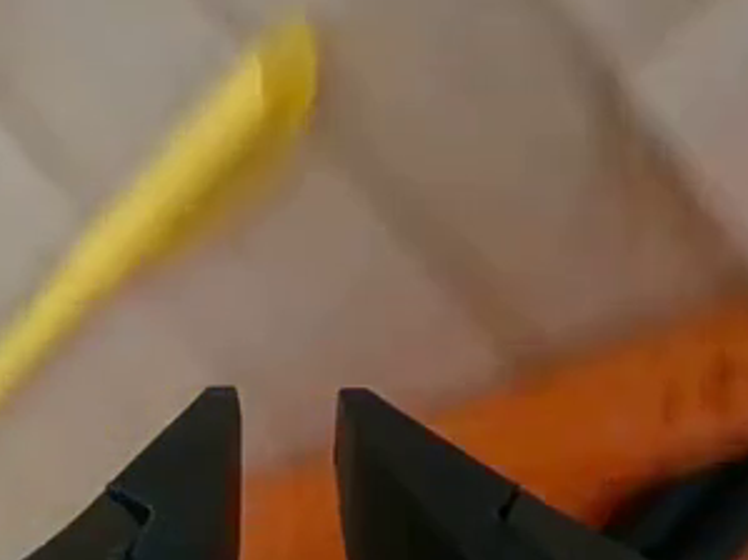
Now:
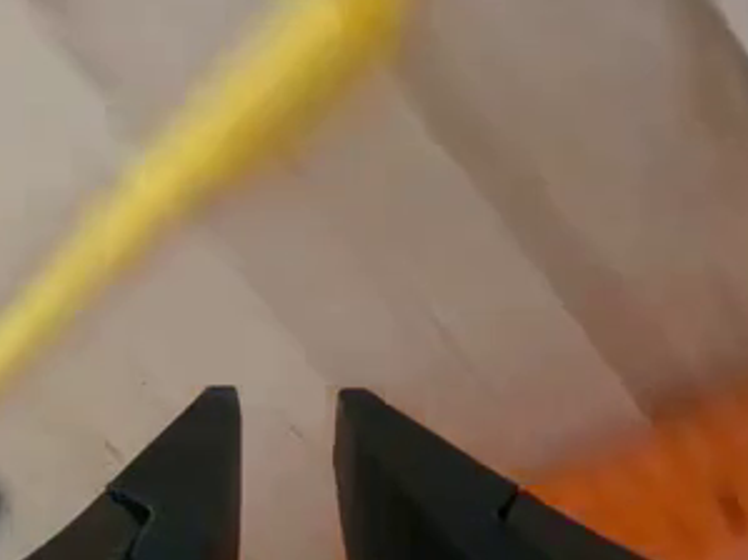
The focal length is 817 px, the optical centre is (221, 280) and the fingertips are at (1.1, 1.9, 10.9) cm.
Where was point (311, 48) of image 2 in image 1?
[236, 123]
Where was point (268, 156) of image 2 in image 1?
[201, 225]
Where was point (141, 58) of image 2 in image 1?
[79, 140]
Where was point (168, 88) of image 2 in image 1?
[109, 168]
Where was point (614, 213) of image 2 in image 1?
[513, 237]
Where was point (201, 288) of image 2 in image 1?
[143, 353]
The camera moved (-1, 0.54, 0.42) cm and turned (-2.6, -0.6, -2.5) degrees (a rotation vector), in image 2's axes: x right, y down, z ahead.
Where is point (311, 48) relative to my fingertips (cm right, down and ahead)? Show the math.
In image 1: (236, 123)
Lens distortion: small
With the camera's turn undone = (236, 123) rotated by (2.6, 0.6, 2.5) degrees = (252, 85)
Disparity in x = 252 - 311 = -59 px
Pixels from centre = 252 - 221 = 31 px
Depth = (focal length * move right - pixels from centre * move ahead) / disparity = (817 * (-1) - 31 * 0.42) / (-59) = (-817 - 13.02) / (-59) = -830.02 / (-59) = 14.1 cm
Right of the camera = (x - centre x) * depth / focal length = (311 - 221) * 14.1 / 817 = 1.6 cm
Down from the camera = (y - centre y) * depth / focal length = (48 - 280) * 14.1 / 817 = -4.0 cm
From the fingertips = (right, down, depth) - fingertips = (1.6, -4.0, 14.1) - (1.1, 1.9, 10.9) = (0.5, -5.9, 3.2) cm
Between the fingers? no
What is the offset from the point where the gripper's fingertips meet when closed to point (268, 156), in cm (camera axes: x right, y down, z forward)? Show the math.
In image 1: (201, 225)
Lens distortion: small
With the camera's turn undone = (201, 225) rotated by (2.6, 0.6, 2.5) degrees = (213, 187)
Disparity in x = 213 - 268 = -55 px
Pixels from centre = 213 - 221 = -8 px
Depth = (focal length * move right - pixels from centre * move ahead) / disparity = (817 * (-1) - (-8) * 0.42) / (-55) = (-817 - (-3.36)) / (-55) = -813.64 / (-55) = 14.8 cm
Right of the camera = (x - centre x) * depth / focal length = (268 - 221) * 14.8 / 817 = 0.9 cm
Down from the camera = (y - centre y) * depth / focal length = (156 - 280) * 14.8 / 817 = -2.2 cm
From the fingertips = (right, down, depth) - fingertips = (0.9, -2.2, 14.8) - (1.1, 1.9, 10.9) = (-0.2, -4.1, 3.9) cm
Between the fingers? no
